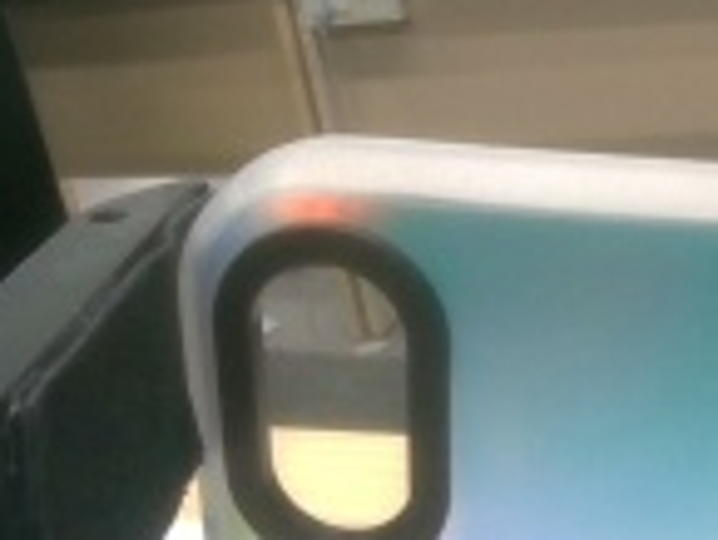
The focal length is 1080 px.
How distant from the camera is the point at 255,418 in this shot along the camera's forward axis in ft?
0.296

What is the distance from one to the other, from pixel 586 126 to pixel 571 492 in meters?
1.608

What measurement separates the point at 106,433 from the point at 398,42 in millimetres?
1647

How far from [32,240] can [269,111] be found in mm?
469

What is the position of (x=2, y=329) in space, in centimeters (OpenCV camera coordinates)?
(-2.5, 0.4, 8.3)

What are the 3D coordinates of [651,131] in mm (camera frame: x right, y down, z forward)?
(448, -211, 1598)

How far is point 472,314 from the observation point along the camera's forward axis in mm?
81

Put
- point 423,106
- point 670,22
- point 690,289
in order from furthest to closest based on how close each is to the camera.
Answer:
point 423,106, point 670,22, point 690,289

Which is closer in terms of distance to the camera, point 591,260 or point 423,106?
point 591,260

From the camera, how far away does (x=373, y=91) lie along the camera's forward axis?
175.4 cm

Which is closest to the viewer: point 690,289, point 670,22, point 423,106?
point 690,289

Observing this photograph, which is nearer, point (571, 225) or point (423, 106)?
point (571, 225)

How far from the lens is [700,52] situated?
150.3cm

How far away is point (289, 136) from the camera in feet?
6.076

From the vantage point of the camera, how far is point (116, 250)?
0.303 ft

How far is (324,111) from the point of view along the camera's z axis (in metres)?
1.805

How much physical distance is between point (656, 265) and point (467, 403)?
0.019 meters

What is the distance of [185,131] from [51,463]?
1895mm

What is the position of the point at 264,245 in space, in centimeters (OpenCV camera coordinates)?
(-0.7, -0.2, 8.3)

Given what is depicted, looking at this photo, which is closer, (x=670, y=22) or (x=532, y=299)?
(x=532, y=299)

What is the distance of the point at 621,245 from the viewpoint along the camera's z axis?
0.077m

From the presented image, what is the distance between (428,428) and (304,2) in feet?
5.507

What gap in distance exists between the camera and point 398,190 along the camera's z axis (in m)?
0.079
